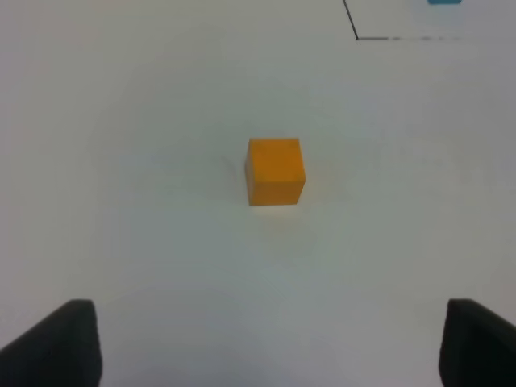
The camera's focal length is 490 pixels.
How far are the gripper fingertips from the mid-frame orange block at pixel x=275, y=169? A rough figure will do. 9 inches.
